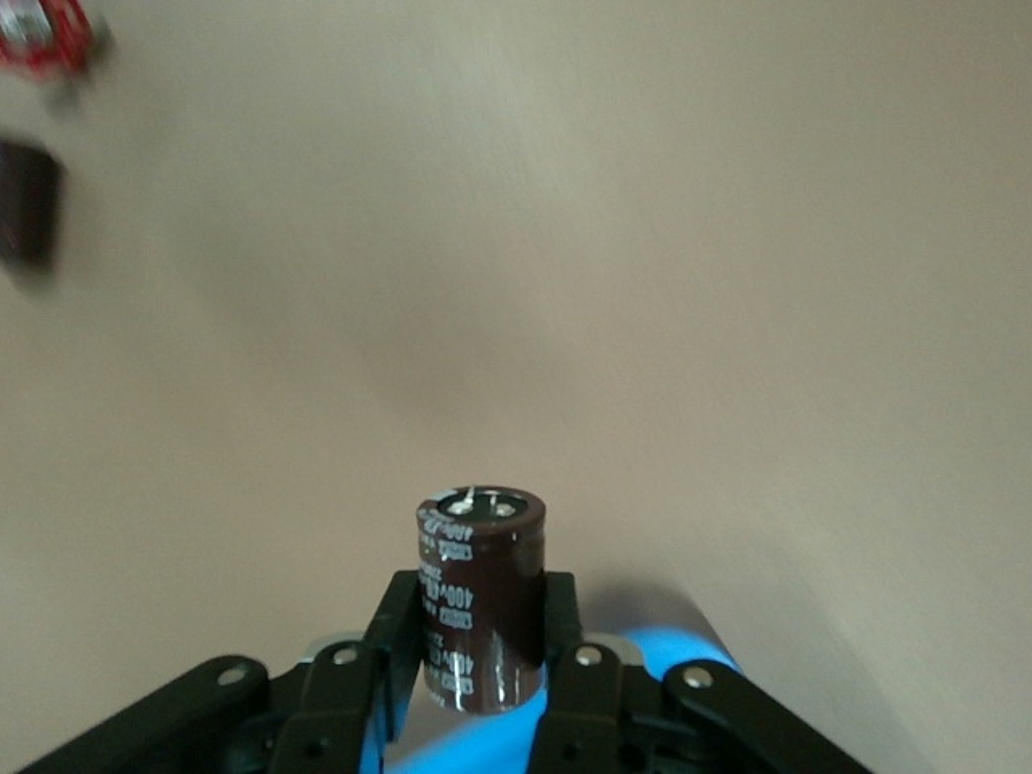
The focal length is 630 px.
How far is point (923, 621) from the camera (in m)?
0.263
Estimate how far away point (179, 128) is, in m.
0.305
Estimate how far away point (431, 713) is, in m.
0.300
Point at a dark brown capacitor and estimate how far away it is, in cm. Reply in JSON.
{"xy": [479, 600], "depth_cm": 13.2}
